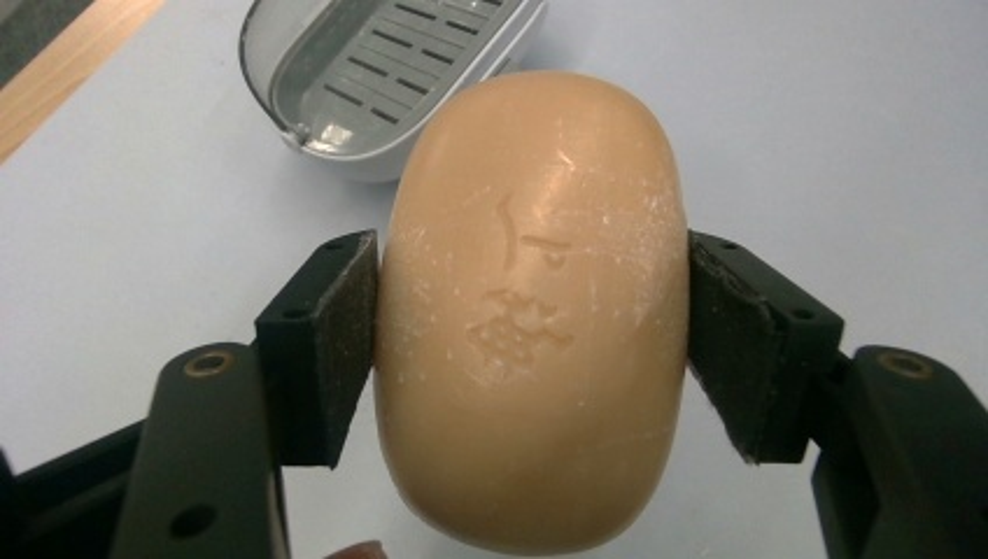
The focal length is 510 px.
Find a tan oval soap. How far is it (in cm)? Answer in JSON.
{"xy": [532, 296], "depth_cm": 7.7}
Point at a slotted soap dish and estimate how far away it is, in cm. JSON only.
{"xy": [355, 64], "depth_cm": 21.2}
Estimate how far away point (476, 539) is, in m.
0.083
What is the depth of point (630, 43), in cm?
23.9
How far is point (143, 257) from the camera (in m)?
0.234
